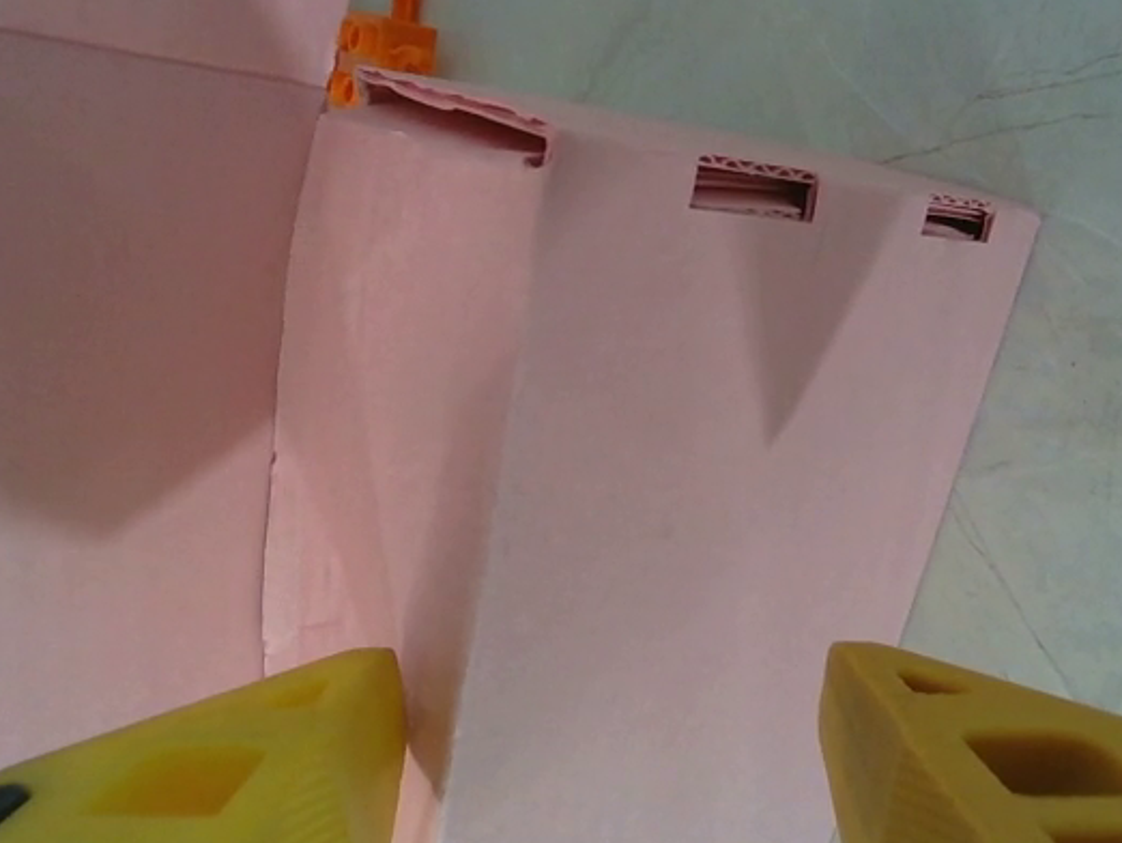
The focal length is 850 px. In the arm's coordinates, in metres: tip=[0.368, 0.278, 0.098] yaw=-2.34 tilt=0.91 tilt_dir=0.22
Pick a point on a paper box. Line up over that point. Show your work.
Paper box: pixel (577, 405)
Going straight down, the gripper lands at: (629, 686)
Offset right in the picture ≈ 0.006 m (as if seen from straight overhead; perspective puts the point's pixel left of the landing spot)
Offset up in the picture ≈ 0.032 m
Picture right, in the arm's axes = (cos(yaw), sin(yaw)) = (cos(-2.34), sin(-2.34)) = (-0.696, -0.718)
Picture up, in the arm's axes = (-sin(yaw), cos(yaw)) = (0.718, -0.696)
Move = offset right × picture right + offset up × picture up = 0.006 × (-0.696, -0.718) + 0.032 × (0.718, -0.696) = (0.019, -0.027) m
New position = tip + move = (0.368, 0.278) + (0.019, -0.027) = (0.387, 0.251) m
Distance to move = √(0.019² + (-0.027)²) = 0.033 m
Lined up to begin with (within 0.02 m)? 0.033 ≥ 0.02, so no
